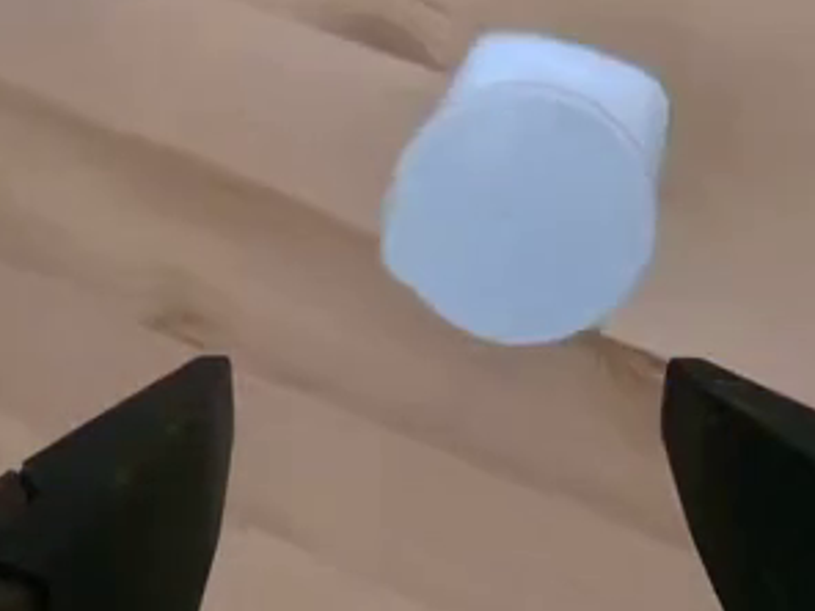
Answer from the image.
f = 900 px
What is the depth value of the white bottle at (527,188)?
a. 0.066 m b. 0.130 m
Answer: b
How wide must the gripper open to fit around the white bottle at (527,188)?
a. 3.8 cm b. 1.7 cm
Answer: a
